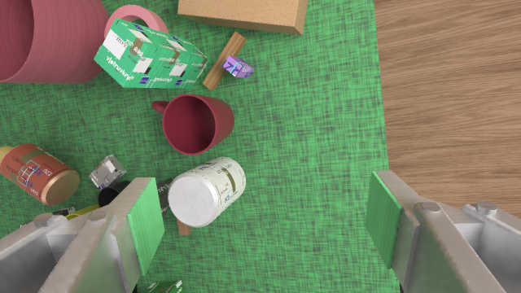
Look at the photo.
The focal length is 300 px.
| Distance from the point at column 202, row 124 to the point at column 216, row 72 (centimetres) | 8.4 |
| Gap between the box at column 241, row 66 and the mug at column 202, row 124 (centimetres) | 4.5 |
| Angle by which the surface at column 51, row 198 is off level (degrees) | 90 |
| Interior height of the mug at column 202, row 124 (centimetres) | 7.1 |
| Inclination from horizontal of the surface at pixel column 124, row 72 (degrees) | 0 |
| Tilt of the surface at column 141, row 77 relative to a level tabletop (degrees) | 90 |
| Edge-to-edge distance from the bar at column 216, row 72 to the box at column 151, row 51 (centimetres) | 1.4 |
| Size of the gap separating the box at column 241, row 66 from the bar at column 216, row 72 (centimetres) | 1.0 |
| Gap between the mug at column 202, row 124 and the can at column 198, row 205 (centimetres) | 1.8 |
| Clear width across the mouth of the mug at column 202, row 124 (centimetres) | 7.7 |
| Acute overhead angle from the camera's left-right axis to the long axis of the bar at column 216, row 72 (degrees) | 53 |
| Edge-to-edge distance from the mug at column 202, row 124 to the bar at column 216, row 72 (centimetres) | 1.1 |
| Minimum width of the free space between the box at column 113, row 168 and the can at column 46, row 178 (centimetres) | 2.7 |
